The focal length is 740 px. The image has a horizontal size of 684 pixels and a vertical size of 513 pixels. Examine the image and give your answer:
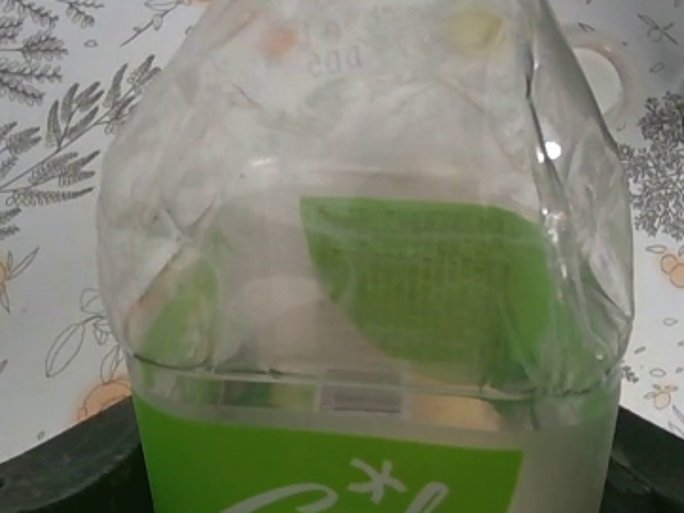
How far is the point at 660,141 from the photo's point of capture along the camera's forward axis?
313 mm

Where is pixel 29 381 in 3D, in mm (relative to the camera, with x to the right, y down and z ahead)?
(-107, 43, 258)

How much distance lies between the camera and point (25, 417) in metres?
0.26

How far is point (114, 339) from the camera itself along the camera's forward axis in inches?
10.40

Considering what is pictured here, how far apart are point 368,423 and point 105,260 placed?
0.709 ft

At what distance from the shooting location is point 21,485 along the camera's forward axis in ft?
0.25

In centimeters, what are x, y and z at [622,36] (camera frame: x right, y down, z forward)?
(12.1, -9.5, 31.5)

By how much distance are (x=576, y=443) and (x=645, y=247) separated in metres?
0.25

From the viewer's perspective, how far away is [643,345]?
300 mm

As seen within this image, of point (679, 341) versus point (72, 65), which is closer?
point (72, 65)

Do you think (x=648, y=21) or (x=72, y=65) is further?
(x=648, y=21)

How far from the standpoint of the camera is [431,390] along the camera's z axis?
0.241ft

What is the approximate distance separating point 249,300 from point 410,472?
0.078 feet

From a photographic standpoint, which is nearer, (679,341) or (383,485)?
(383,485)

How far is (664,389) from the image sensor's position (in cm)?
30.0

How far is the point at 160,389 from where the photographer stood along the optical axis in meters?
0.08

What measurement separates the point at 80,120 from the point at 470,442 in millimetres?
235
